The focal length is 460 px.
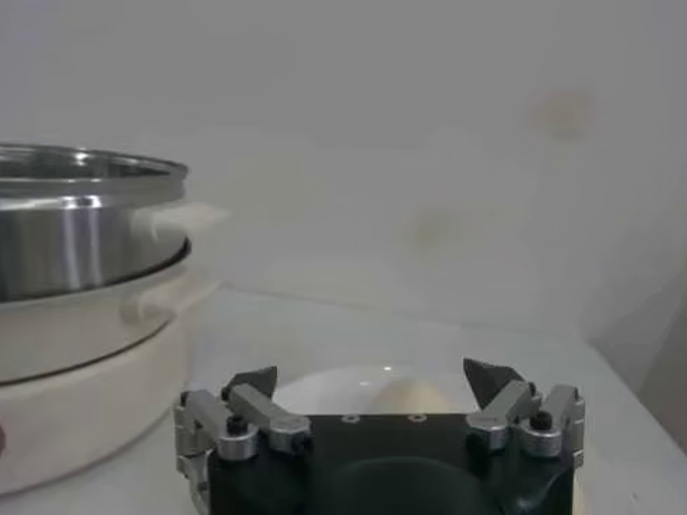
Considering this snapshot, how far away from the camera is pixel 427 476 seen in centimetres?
13.0

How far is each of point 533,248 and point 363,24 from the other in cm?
40.0

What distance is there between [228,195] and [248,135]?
0.097 meters

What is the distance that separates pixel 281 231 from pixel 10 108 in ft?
1.593

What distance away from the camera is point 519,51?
2.001 ft

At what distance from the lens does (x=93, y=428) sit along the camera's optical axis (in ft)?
1.119

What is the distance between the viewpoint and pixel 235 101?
0.704 metres

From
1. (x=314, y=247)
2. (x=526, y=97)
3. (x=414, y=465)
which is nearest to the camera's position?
(x=414, y=465)

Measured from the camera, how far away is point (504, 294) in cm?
68.9

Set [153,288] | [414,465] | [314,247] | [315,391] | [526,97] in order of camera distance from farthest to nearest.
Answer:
[314,247] → [526,97] → [315,391] → [153,288] → [414,465]

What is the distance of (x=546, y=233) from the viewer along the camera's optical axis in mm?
661

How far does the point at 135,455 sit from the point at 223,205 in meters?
0.431

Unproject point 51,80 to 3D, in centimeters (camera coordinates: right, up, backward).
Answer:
(-46.2, 27.9, -73.5)

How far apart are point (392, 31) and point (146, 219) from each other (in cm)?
46.6

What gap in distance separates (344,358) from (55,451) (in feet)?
1.017

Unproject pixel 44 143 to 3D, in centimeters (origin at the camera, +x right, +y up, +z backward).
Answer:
(-48.6, 18.5, -75.4)

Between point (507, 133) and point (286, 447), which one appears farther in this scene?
point (507, 133)

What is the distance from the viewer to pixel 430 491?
123 mm

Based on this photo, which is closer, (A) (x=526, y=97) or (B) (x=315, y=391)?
(B) (x=315, y=391)

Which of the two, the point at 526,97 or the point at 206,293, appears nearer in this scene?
the point at 206,293

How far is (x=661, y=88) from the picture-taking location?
0.597 meters

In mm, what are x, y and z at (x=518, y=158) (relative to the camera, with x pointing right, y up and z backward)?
(245, 138, -642)

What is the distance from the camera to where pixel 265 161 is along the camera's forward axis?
71.6cm
